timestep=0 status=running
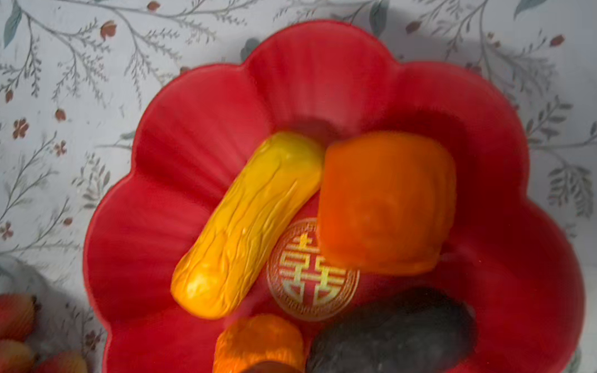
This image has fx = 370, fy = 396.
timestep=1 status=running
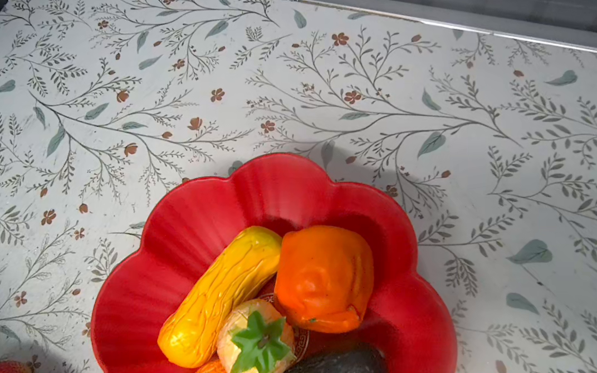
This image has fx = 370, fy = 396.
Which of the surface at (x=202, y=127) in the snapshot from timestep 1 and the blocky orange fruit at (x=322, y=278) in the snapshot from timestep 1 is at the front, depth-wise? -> Looking at the surface at (x=202, y=127) in the snapshot from timestep 1 and the blocky orange fruit at (x=322, y=278) in the snapshot from timestep 1, what sits nearer the lens is the blocky orange fruit at (x=322, y=278) in the snapshot from timestep 1.
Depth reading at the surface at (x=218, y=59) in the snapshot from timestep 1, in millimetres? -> Seen from the camera, the surface at (x=218, y=59) in the snapshot from timestep 1 lies at a depth of 438 mm.
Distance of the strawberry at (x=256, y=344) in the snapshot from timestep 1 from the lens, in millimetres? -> In camera coordinates, the strawberry at (x=256, y=344) in the snapshot from timestep 1 has a depth of 226 mm.
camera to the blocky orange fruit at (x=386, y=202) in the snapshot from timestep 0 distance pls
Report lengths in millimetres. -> From the lens, the blocky orange fruit at (x=386, y=202) in the snapshot from timestep 0 is about 169 mm away.
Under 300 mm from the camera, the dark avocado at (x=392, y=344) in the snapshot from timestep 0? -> yes
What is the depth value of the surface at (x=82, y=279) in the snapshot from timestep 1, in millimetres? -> The distance from the camera to the surface at (x=82, y=279) in the snapshot from timestep 1 is 343 mm.
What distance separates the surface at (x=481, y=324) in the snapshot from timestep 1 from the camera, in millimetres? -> The estimated depth of the surface at (x=481, y=324) in the snapshot from timestep 1 from the camera is 278 mm.
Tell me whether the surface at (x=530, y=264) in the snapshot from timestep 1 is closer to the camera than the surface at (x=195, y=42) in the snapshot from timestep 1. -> yes
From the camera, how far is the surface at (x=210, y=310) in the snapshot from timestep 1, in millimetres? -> The surface at (x=210, y=310) in the snapshot from timestep 1 sits 268 mm from the camera.
